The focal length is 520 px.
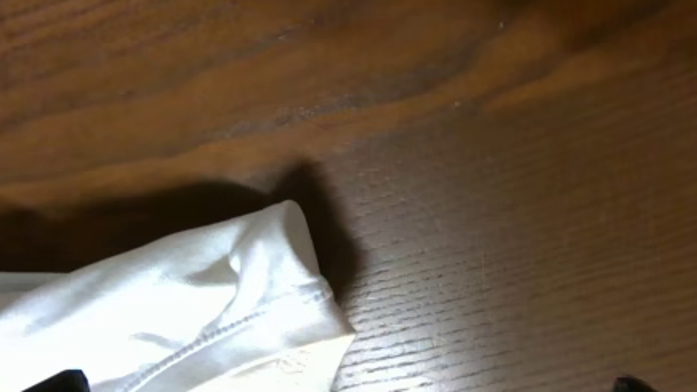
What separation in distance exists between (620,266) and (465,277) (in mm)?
58

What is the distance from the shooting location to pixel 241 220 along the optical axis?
18.7cm

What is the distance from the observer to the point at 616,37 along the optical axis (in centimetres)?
18.0

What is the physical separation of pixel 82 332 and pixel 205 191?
69 millimetres

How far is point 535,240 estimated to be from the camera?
0.197 meters

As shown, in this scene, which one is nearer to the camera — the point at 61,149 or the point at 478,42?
the point at 478,42

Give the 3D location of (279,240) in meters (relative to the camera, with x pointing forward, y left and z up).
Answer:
(0.175, 0.023, -0.015)

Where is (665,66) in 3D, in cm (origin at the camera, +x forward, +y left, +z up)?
(18.0, -10.9, 4.4)

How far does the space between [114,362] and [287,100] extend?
11.5 cm

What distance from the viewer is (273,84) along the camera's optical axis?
7.80 inches

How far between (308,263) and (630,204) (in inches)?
4.71

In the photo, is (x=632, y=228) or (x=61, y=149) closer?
(x=632, y=228)

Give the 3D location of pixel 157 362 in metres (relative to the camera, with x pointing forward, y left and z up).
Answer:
(0.182, 0.068, -0.060)

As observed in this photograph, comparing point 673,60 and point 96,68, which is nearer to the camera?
point 673,60

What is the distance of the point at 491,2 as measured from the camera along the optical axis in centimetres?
18.3

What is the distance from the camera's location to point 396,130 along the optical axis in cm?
19.6

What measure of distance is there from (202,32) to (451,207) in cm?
11.4

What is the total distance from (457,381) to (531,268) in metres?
0.058

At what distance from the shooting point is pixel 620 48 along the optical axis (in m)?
0.180

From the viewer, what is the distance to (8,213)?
8.82 inches

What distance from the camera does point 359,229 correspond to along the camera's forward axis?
8.09 inches
